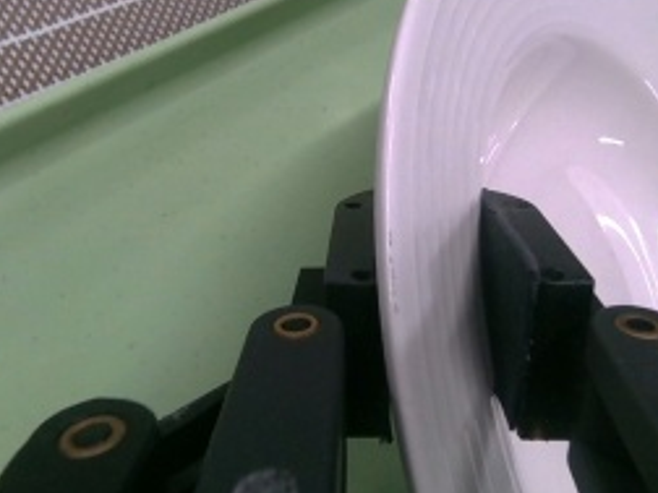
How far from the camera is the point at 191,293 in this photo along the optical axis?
4.95 inches

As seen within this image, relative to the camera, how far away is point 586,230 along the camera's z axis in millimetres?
170

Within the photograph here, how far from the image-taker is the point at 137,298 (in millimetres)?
121

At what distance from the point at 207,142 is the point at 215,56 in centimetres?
2.2

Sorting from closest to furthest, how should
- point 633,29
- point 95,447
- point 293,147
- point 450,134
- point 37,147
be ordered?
point 95,447, point 450,134, point 37,147, point 293,147, point 633,29

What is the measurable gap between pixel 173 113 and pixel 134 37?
2.3cm

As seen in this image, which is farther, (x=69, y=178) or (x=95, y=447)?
(x=69, y=178)

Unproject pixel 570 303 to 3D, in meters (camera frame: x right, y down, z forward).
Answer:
(0.032, 0.008, 0.072)

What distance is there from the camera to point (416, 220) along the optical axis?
80 mm

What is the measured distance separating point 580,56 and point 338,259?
0.382 feet

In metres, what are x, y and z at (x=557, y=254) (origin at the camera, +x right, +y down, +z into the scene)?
(0.032, 0.001, 0.077)

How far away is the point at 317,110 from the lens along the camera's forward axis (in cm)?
15.2

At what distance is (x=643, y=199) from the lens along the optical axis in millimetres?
180

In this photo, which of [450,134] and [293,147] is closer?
[450,134]

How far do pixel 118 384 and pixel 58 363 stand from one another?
12mm

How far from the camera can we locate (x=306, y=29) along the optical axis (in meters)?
0.157

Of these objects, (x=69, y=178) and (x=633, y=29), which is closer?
(x=69, y=178)

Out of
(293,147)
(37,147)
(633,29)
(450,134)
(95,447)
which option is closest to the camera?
(95,447)

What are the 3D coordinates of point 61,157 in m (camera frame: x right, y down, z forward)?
(-0.055, -0.018, 0.121)

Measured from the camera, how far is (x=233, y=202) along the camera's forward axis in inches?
5.32

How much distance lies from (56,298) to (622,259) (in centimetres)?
16.0

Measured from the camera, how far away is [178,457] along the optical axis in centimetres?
6.7

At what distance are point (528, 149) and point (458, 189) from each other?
7.9 cm
